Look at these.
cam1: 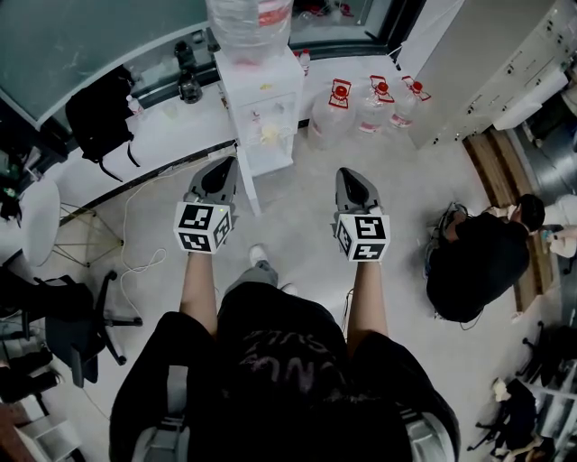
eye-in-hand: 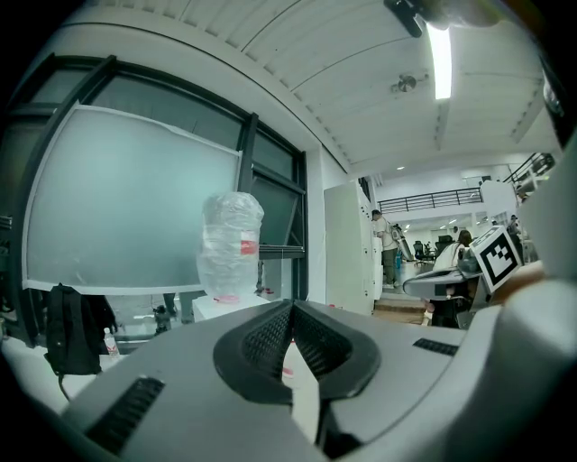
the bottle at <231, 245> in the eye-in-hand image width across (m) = 0.24
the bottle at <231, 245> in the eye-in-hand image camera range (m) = 0.50
